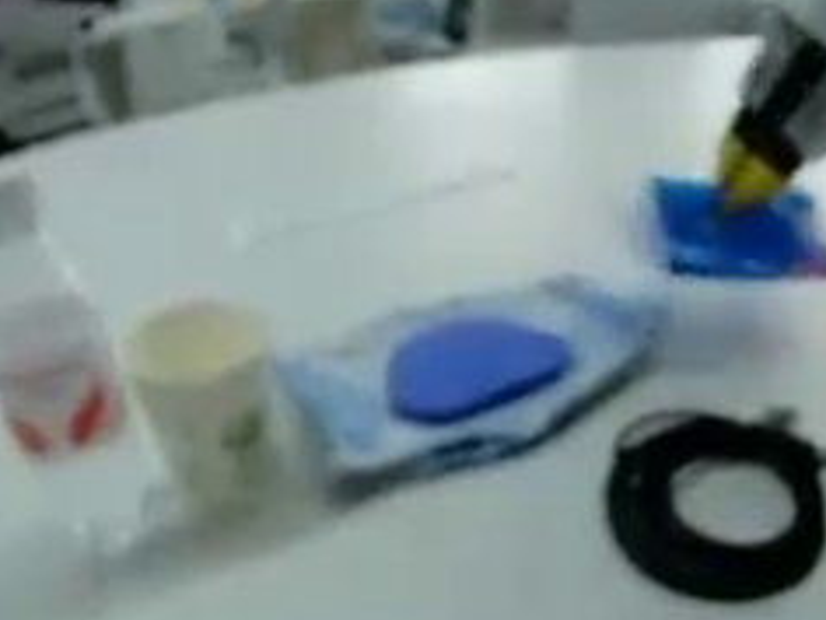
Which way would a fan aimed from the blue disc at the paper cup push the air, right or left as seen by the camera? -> left
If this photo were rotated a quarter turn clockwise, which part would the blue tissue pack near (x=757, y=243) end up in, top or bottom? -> bottom
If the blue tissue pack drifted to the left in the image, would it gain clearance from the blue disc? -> no
